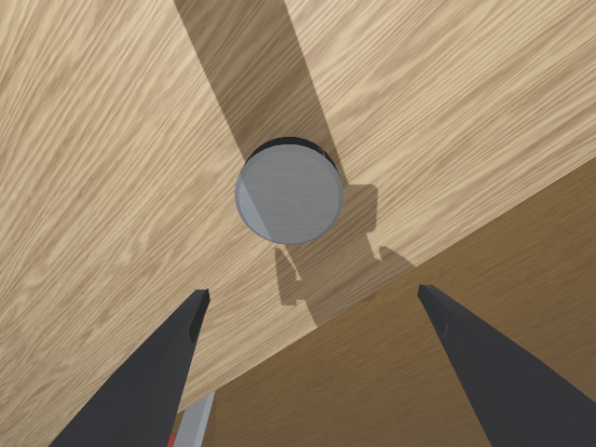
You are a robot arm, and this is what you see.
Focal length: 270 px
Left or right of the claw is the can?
I'd say left.
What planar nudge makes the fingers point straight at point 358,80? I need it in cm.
Needs 4.1 centimeters right and 8.5 centimeters up to point at point 358,80.
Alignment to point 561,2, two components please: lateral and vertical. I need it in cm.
16.9 centimeters right and 13.0 centimeters up in the gripper's own frame.
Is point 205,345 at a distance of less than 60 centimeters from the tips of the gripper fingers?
Yes.
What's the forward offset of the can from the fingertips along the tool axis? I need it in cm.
Looks like 10.5 centimeters.
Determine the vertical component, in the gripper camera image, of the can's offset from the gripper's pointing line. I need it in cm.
Shift 1.0 centimeters up to line up.
